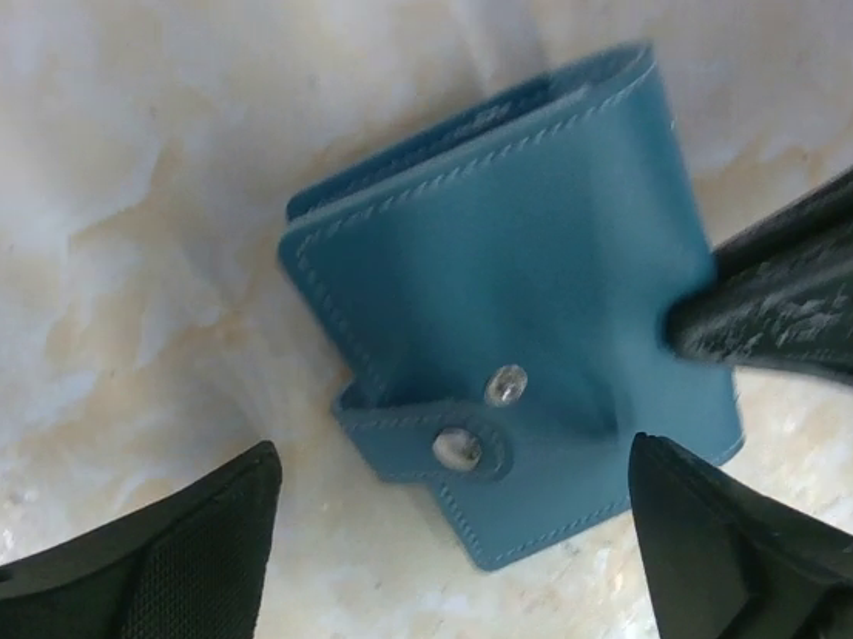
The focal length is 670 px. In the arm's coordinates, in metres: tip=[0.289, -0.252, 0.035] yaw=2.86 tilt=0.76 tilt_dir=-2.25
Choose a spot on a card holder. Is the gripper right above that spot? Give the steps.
Card holder: at (492, 255)
Going straight down, the gripper lands at: (464, 453)
Error right in the image ≈ 0.000 m
Error up in the image ≈ 0.044 m
Image right, in the arm's axes = (cos(yaw), sin(yaw)) = (cos(2.86), sin(2.86)) = (-0.961, 0.278)
Image up, in the arm's axes = (-sin(yaw), cos(yaw)) = (-0.278, -0.961)
Move = error right * image right + error up * image up = 0.000 * (-0.961, 0.278) + 0.044 * (-0.278, -0.961) = (-0.012, -0.042) m
New position = tip + move = (0.289, -0.252) + (-0.012, -0.042) = (0.277, -0.294) m
Length of the move = sqrt((-0.012)^2 + (-0.042)^2) = 0.044 m
Lined up (within 0.02 m)? 0.044 >= 0.02, so no
